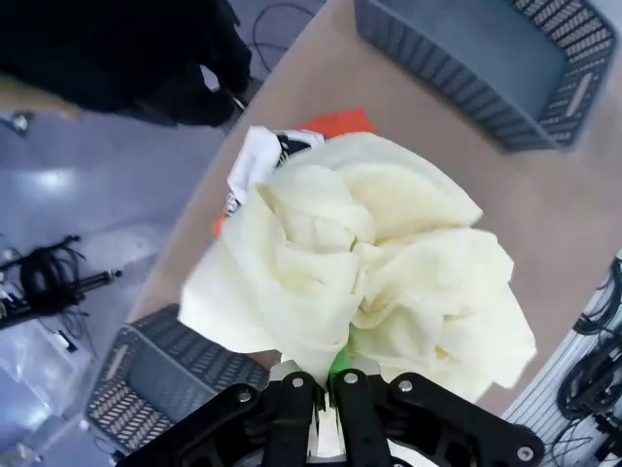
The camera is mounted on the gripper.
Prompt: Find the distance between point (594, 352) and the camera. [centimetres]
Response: 57.3

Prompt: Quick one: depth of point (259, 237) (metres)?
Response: 0.126

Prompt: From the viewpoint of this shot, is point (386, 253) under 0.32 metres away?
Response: Yes

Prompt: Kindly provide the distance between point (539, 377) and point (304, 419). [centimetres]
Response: 75.8

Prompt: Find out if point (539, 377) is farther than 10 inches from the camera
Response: Yes

